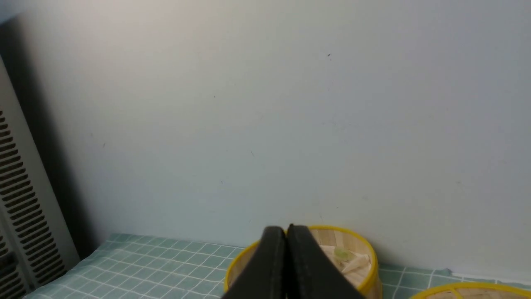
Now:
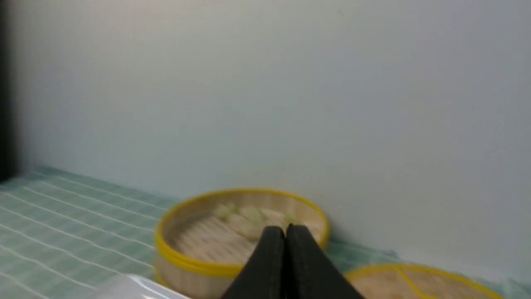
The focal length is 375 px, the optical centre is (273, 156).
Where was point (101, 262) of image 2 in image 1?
out of view
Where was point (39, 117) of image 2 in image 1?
[108, 193]
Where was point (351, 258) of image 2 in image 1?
[406, 283]
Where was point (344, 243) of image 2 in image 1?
[398, 267]
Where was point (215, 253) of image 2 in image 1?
hidden
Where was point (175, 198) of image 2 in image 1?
[236, 246]
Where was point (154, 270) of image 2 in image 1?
out of view
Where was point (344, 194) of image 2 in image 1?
[388, 222]
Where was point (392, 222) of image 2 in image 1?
[439, 242]
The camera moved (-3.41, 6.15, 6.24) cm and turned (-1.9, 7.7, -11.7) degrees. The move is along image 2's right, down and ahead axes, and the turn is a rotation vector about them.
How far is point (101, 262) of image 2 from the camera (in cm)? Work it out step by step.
Same point in image 1: out of view, so can't triangulate
Depth by eye ~ 62.8 cm
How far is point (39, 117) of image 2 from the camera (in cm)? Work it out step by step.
Same point in image 1: (108, 193)
Lens distortion: small
With the camera's turn undone = (108, 193) rotated by (1.9, -7.7, 11.7) degrees = (41, 141)
Shift in y = 141 - 117 = 24 px
Pixels from centre = 141 - 156 = -15 px
Depth = (focal length * move down - pixels from centre * move ahead) / shift = (375 * 6.15 - (-15) * 6.24) / 24 = (2306.25 - (-93.6)) / 24 = 2399.85 / 24 = 100.0 cm
